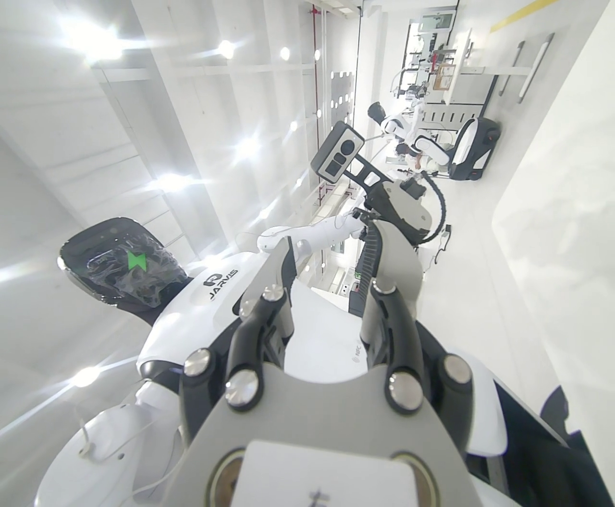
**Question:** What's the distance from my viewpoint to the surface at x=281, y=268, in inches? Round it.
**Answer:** I'd estimate 4 inches.

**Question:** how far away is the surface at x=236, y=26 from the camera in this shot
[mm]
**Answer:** Roughly 4011 millimetres from the viewpoint.

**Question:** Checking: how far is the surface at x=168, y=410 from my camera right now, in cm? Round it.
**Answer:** Around 34 centimetres.

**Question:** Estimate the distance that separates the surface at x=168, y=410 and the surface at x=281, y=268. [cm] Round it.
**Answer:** Looks like 41 centimetres.

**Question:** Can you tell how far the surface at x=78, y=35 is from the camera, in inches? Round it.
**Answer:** 99 inches.

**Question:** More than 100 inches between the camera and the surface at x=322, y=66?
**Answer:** Yes.

